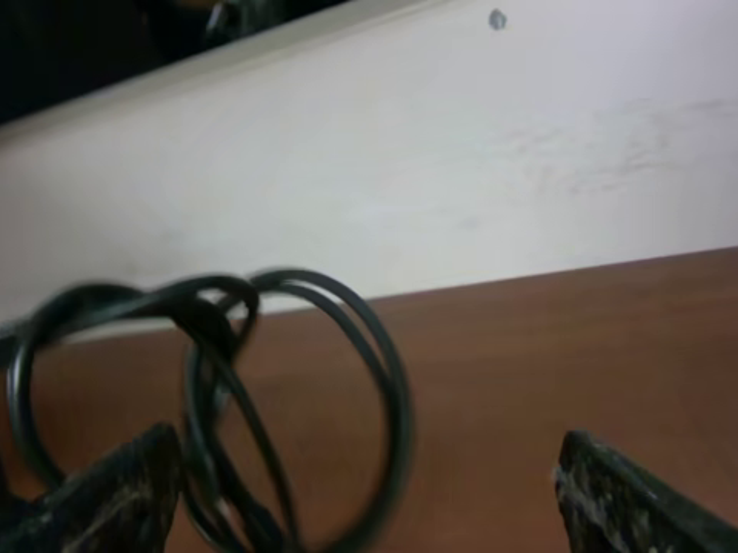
### How far away from the viewer does the surface at x=359, y=105 sit?
60.1 cm

### Depth to the surface at x=271, y=307, please.
82.5 cm

### Can you tell how far the surface at x=222, y=99 is from the camera?
63.0 cm

### How far from the camera would you say the surface at x=71, y=407 is?
78.5 cm

